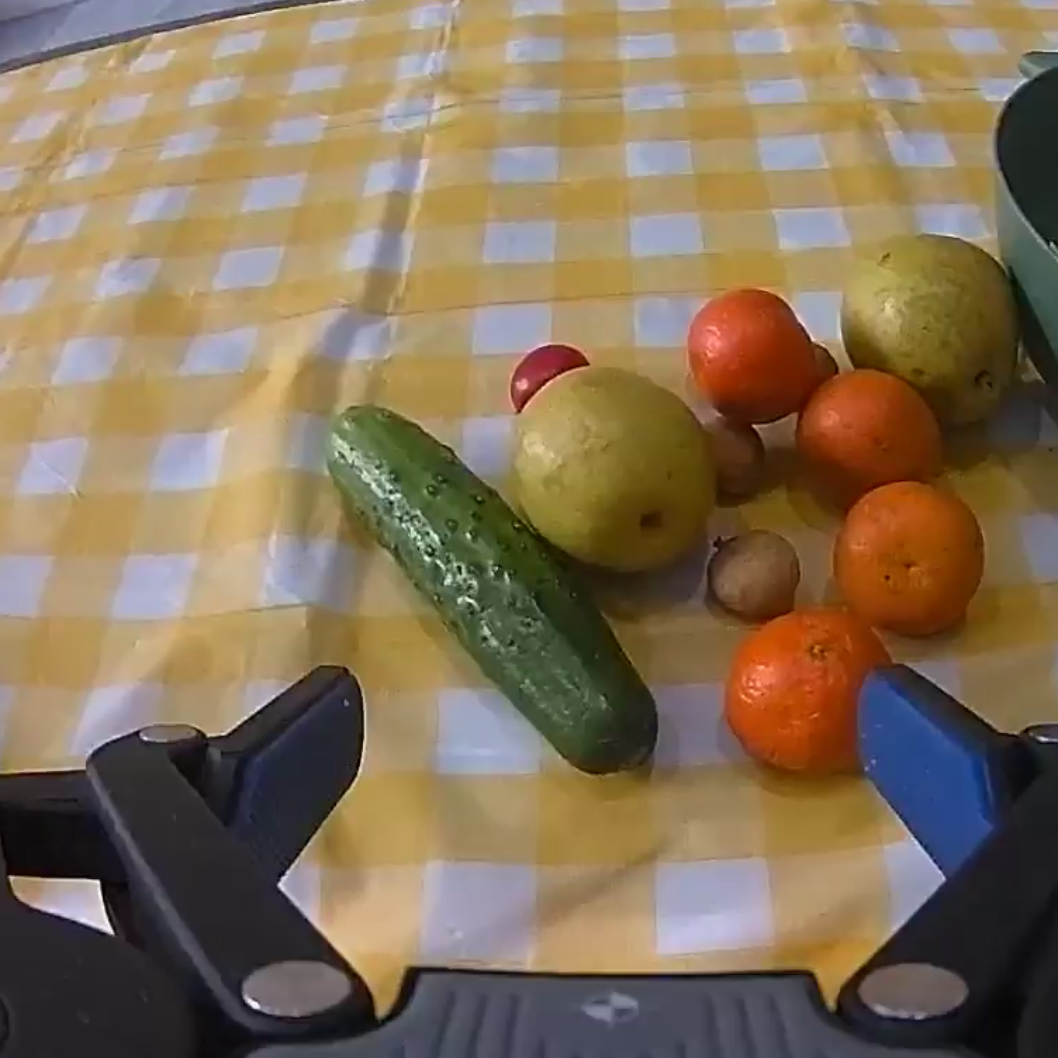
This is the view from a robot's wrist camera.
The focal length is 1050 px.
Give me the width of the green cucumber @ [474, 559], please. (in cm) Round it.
approx. 4 centimetres
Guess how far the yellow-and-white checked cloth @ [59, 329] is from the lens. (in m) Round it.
approx. 0.43 metres
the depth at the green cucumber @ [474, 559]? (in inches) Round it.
approx. 12 inches
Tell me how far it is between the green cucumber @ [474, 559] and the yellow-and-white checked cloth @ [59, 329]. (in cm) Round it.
approx. 27 centimetres
